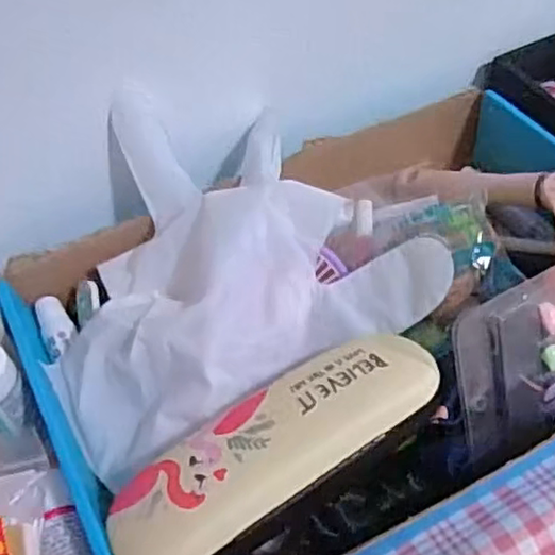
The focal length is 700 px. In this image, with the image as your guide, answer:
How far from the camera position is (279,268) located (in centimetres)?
35.1

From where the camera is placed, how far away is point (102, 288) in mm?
394

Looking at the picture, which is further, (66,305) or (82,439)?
(66,305)

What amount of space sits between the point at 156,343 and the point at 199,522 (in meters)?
0.098

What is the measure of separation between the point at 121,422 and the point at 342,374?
117 mm

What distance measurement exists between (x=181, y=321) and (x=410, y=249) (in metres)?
0.116

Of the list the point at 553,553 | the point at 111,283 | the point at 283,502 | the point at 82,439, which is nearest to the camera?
the point at 283,502

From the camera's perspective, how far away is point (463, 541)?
0.317 metres

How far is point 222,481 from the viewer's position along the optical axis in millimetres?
276

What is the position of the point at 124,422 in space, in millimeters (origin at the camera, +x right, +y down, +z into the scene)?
(-74, 71, 345)

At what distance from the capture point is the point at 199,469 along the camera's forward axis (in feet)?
0.931

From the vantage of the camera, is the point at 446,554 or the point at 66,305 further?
the point at 66,305

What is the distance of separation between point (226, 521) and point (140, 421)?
0.090 meters

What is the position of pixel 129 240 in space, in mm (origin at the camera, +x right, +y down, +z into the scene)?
(-83, -20, 410)

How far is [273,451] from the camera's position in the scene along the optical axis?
28.2 centimetres

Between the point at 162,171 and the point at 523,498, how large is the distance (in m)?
0.257

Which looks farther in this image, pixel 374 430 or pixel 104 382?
pixel 104 382

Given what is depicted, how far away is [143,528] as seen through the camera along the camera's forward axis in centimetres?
27.6

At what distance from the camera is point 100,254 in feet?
1.339

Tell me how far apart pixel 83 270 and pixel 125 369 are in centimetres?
8.3

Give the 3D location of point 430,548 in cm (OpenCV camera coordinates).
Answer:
(7.2, 12.9, 31.9)

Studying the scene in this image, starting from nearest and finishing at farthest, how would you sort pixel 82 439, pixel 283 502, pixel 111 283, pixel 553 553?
1. pixel 283 502
2. pixel 553 553
3. pixel 82 439
4. pixel 111 283

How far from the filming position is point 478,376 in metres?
0.297
